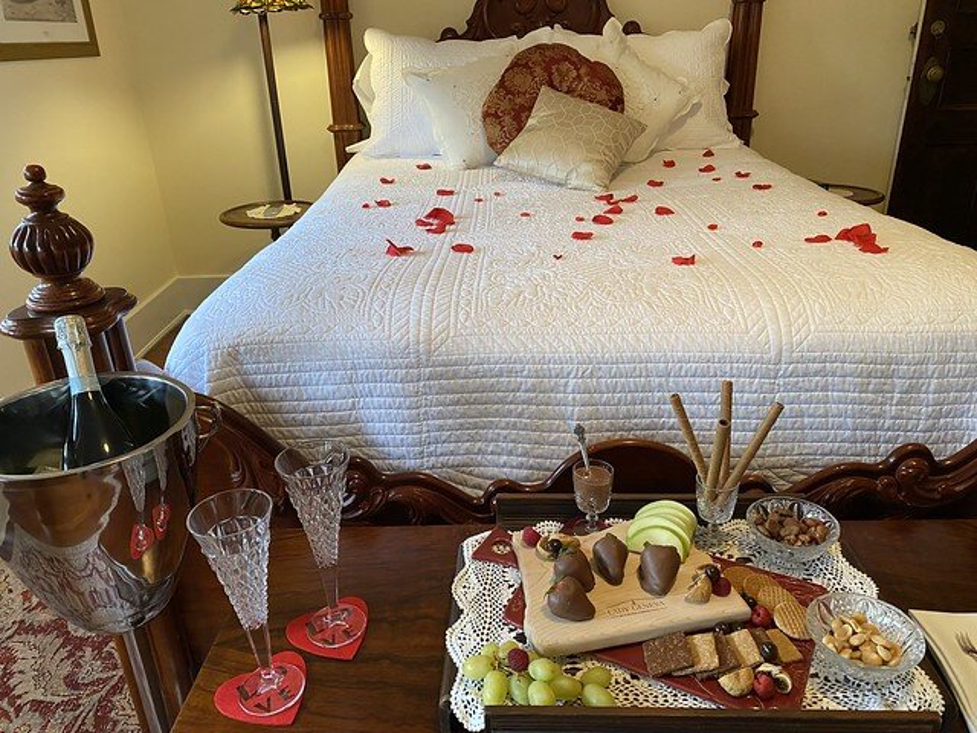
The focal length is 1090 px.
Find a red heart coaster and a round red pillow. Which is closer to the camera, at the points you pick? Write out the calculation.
Red heart coaster: pixel (235, 709), depth ≈ 123.4 cm
Round red pillow: pixel (538, 77), depth ≈ 286.8 cm
Depths: 123.4 < 286.8
Closer to the camera: red heart coaster
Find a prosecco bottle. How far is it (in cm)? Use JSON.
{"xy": [87, 402], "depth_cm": 130.7}
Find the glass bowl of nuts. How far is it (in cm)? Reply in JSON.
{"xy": [864, 637], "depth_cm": 123.7}
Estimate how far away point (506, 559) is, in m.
1.414
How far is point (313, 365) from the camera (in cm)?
167.2
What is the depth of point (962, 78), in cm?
338.3
